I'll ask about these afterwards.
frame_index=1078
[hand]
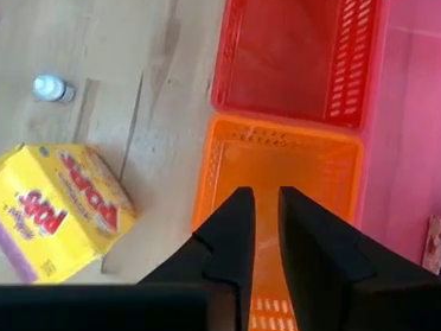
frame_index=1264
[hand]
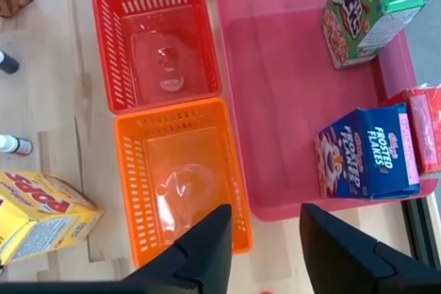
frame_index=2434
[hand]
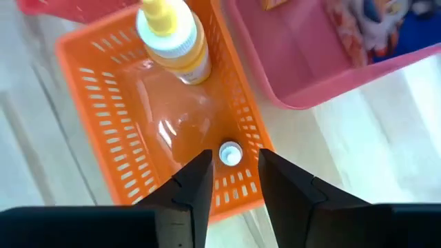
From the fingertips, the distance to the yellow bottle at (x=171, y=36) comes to 7.0 centimetres.
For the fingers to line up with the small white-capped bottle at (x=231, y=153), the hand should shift 0.3 centimetres left.
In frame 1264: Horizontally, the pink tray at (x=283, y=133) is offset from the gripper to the right.
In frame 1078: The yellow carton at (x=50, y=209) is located 13.6 centimetres from the end effector's fingertips.
